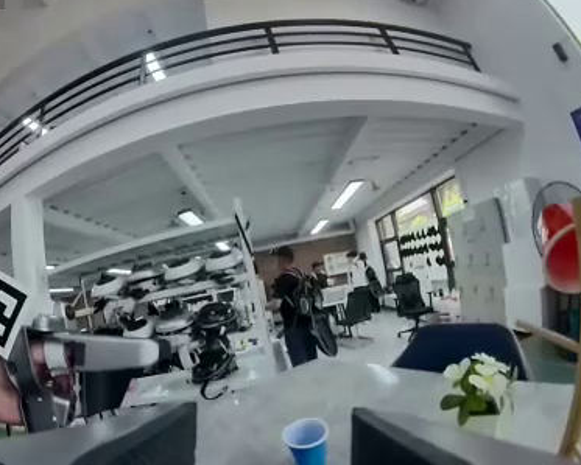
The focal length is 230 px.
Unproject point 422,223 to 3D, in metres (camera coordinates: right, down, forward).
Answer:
(2.858, -0.298, 4.867)

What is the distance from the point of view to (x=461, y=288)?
9.916 feet

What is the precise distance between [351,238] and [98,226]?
5.260m

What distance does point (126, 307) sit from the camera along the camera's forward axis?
56.07 inches

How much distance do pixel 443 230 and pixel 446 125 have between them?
2.181m

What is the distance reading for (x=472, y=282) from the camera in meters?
2.808

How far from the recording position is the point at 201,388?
1.445 meters

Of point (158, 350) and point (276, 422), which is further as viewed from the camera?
point (276, 422)

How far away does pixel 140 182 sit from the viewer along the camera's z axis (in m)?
2.708

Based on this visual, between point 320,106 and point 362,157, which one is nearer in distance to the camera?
point 320,106

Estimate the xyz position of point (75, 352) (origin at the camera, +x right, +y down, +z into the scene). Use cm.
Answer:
(-17.8, 8.8, 13.0)

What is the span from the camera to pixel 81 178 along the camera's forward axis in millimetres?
1742

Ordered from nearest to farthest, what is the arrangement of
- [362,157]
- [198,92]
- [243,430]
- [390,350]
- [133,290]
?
1. [243,430]
2. [133,290]
3. [198,92]
4. [390,350]
5. [362,157]

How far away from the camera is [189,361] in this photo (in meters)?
1.386

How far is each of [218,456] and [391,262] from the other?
5.767 m

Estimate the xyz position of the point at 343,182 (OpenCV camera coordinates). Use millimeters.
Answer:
(960, -923, 4354)

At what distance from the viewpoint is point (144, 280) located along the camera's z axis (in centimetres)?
161.4

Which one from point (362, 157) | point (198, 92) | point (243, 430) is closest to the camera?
point (243, 430)

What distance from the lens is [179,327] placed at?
58.64 inches

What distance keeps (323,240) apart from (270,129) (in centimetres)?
347.3

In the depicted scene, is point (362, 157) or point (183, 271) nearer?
point (183, 271)

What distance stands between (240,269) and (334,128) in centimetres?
199.6

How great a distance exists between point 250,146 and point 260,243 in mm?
3195
